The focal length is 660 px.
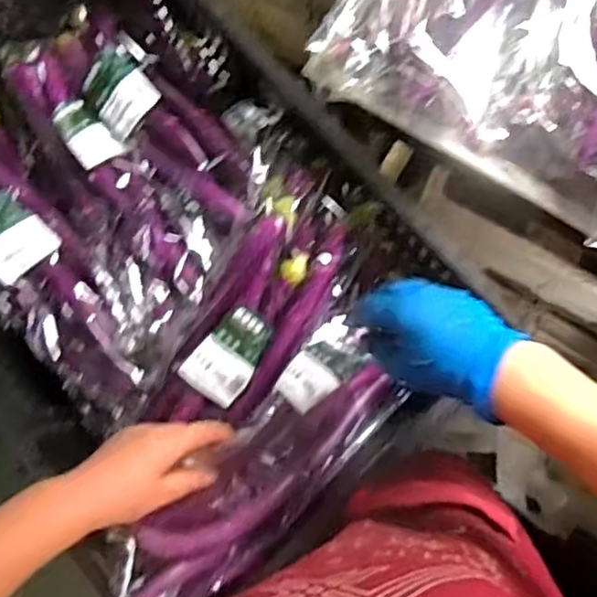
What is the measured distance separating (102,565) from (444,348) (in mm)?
326

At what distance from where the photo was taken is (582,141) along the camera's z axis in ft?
1.57

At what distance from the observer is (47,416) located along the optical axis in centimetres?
67.5

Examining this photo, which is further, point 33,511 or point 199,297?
point 199,297

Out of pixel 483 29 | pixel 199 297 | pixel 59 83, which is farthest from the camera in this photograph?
pixel 59 83

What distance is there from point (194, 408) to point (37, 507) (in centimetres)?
15.7

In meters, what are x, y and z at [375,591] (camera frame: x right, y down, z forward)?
(0.039, 0.137, 0.331)

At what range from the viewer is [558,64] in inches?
18.18

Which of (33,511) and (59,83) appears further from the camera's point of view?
(59,83)

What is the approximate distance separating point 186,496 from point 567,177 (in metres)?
0.41

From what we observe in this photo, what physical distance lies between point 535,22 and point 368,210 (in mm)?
225

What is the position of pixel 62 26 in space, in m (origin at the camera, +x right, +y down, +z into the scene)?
(-0.256, -0.301, 0.725)

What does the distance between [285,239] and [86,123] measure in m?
0.26

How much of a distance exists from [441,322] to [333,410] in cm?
20.7

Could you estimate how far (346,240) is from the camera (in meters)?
0.62

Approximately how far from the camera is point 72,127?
69.1 centimetres

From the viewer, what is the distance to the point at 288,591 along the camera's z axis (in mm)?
348

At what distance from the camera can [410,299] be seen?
462mm

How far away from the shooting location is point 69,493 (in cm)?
51.4

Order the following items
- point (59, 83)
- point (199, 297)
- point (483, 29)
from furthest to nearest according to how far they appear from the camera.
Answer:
point (59, 83)
point (199, 297)
point (483, 29)

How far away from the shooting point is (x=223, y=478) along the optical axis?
1.940 ft

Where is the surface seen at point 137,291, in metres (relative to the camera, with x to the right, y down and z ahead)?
(-0.145, -0.011, 0.632)
